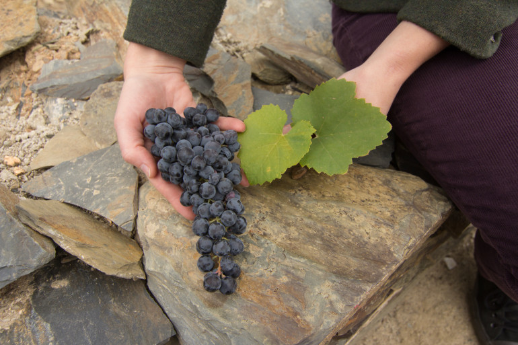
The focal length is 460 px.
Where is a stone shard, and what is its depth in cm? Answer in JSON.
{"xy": [84, 237], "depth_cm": 47.7}
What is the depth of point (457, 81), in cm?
48.7
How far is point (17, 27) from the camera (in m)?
0.631
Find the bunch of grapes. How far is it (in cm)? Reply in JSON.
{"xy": [203, 185], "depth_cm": 41.4}
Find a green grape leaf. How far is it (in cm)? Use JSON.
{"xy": [339, 126], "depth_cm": 46.5}
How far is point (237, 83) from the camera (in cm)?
62.0
